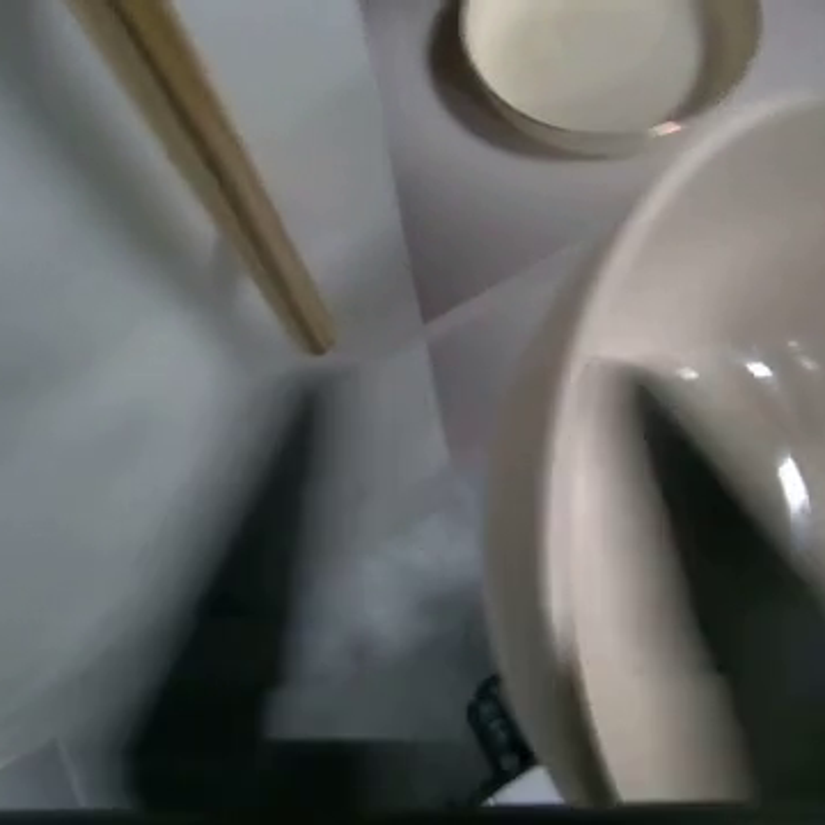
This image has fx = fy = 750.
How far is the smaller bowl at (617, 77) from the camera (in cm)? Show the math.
Actual size ≈ 13.3 cm
Edges: (480, 77), (741, 77)
Size in the image = 741 - 480 = 261 px
Distance = focal length * actual size / size in the image = 750 * 13.3 / 261 = 38.2 cm
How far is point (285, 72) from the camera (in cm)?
15.4
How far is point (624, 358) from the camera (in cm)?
13.4
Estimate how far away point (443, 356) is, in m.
0.380
